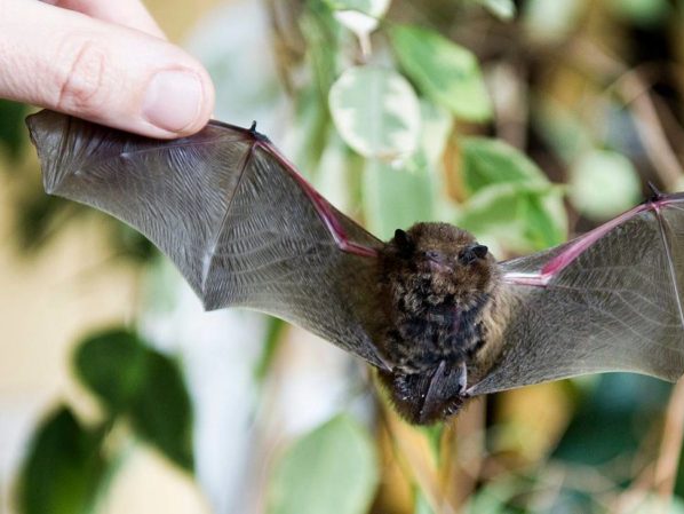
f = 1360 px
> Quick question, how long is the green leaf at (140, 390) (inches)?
The longest measurement of the green leaf at (140, 390) is around 2 inches.
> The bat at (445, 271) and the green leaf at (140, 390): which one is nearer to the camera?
In the comparison between the bat at (445, 271) and the green leaf at (140, 390), the closer to the camera is the bat.
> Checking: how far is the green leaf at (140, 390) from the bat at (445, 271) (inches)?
The 3D distance between the green leaf at (140, 390) and the bat at (445, 271) comes to 5 inches.
